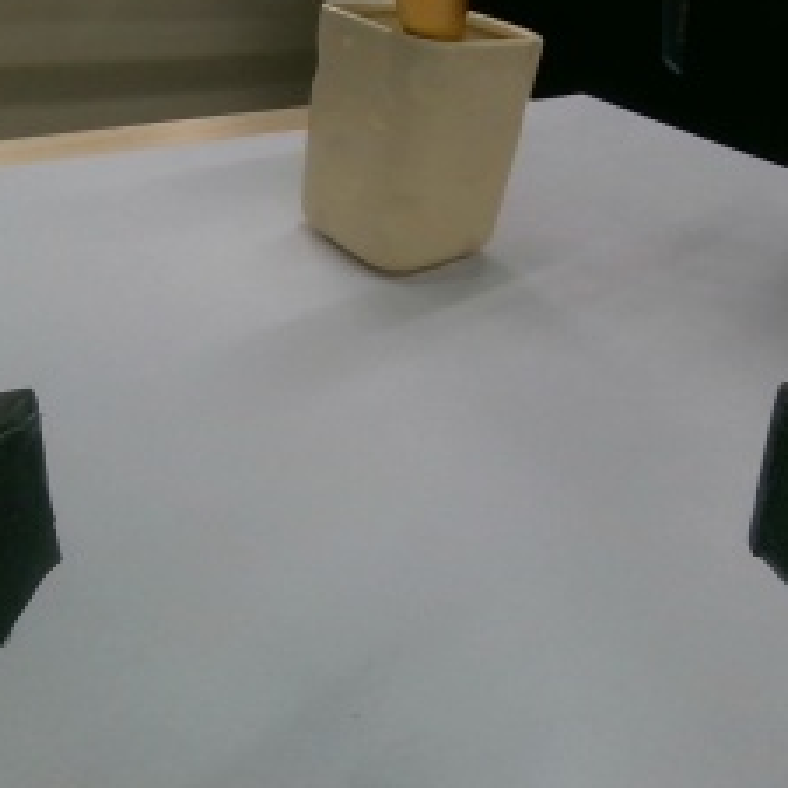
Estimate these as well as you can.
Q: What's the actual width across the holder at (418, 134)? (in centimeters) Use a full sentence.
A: A gripper closing on the holder at (418, 134) needs an opening of about 9.5 cm.
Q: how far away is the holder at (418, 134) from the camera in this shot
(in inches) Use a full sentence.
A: Seen from the camera, the holder at (418, 134) lies at a depth of 12.6 in.
